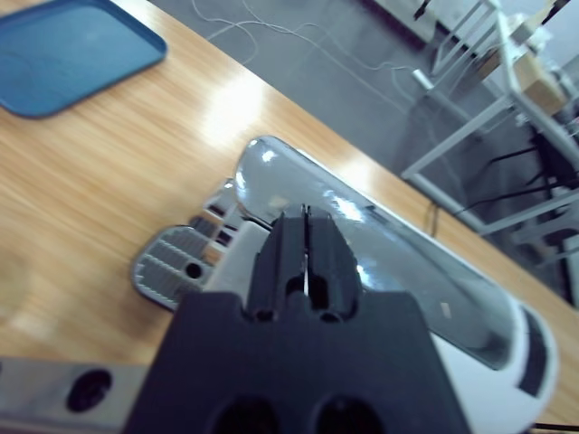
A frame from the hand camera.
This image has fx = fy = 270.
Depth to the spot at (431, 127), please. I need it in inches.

88.6 in

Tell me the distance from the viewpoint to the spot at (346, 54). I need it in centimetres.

216.5 cm

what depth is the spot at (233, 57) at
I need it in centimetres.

158.9 cm

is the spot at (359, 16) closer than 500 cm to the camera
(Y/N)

Y

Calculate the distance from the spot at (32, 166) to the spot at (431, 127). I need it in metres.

2.556 m

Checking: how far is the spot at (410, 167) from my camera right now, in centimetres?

173.9 cm

